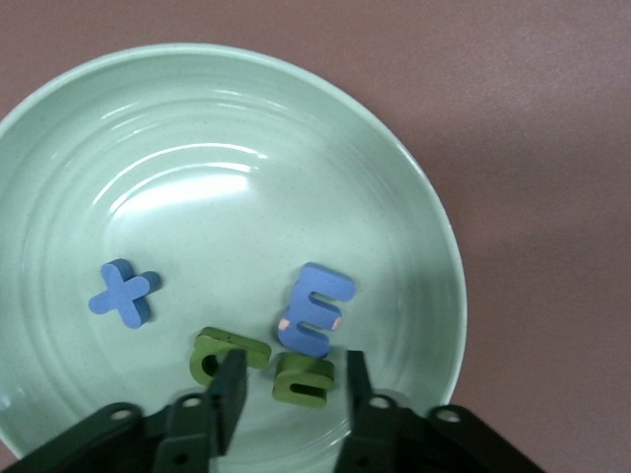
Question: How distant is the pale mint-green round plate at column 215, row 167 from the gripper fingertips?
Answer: About 0.098 metres.

